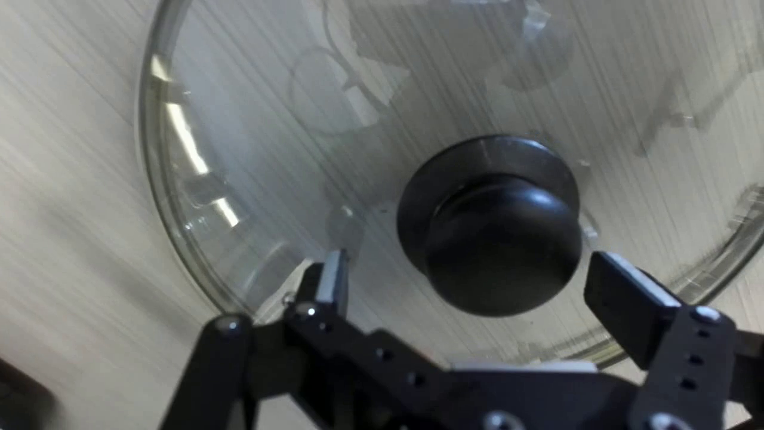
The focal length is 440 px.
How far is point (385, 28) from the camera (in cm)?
14.7
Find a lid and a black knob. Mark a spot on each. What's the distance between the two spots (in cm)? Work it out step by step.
Lid: pixel (308, 94), depth ≈ 15.8 cm
Black knob: pixel (489, 232), depth ≈ 14.3 cm
Gap in the image plane ≈ 7.9 cm
Depth gap = 15.8 - 14.3 = 1.5 cm
Distance = sqrt(gap in the image plane^2 + depth gap^2) = sqrt(7.9^2 + 1.5^2) = 8.0 cm
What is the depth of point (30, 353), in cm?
22.3
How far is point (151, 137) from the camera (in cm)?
16.6
